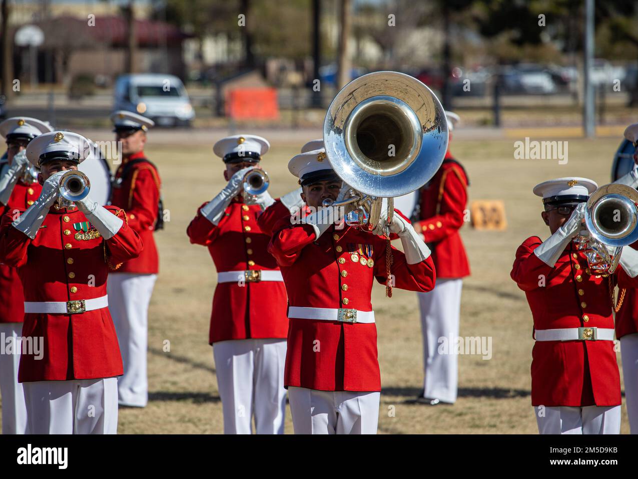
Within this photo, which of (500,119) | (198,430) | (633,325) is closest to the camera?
(633,325)

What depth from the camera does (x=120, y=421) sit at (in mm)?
13545

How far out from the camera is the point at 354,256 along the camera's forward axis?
914cm

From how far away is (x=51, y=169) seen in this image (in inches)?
369

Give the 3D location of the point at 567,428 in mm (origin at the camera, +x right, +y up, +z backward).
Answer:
(1272, -966, -9345)

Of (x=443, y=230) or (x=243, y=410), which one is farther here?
(x=443, y=230)

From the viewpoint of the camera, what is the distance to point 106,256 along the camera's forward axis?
9.67 meters

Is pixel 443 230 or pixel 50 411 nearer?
pixel 50 411

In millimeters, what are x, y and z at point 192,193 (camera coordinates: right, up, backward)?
(-2506, 906, -36154)

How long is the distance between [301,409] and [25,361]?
1551 millimetres

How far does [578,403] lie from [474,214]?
69.8ft

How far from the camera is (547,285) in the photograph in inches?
367

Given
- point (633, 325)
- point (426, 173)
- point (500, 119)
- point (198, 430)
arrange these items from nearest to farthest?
point (426, 173), point (633, 325), point (198, 430), point (500, 119)

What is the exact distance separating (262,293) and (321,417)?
2.78 m

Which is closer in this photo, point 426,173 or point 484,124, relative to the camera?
point 426,173

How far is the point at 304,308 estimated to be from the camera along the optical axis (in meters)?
9.13

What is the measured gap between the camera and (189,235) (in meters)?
11.8

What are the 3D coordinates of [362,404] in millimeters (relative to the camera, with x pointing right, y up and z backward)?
(214, -809, -8992)

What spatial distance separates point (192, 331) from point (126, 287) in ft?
15.3

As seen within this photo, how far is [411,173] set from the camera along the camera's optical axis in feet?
26.9

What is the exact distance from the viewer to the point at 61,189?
885 cm

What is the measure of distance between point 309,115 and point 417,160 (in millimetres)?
56868

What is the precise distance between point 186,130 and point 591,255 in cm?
4980
